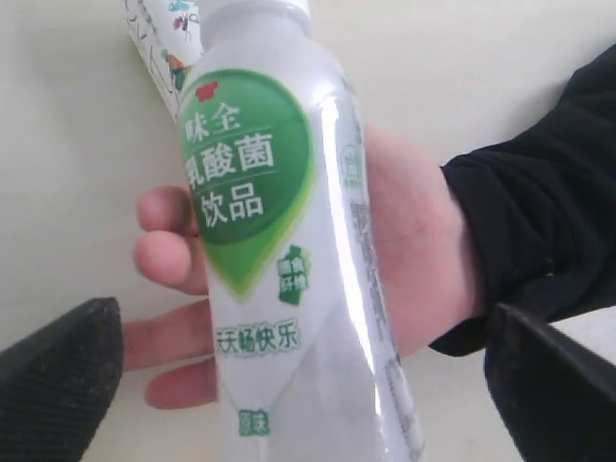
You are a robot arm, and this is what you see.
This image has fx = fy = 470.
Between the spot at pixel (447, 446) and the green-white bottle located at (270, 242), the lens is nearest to the green-white bottle located at (270, 242).
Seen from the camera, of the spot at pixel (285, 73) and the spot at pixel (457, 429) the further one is the spot at pixel (457, 429).
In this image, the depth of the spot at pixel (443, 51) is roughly 0.365 metres.
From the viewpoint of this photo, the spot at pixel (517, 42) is 0.397 metres away.
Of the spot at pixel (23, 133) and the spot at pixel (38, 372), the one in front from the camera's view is the spot at pixel (38, 372).
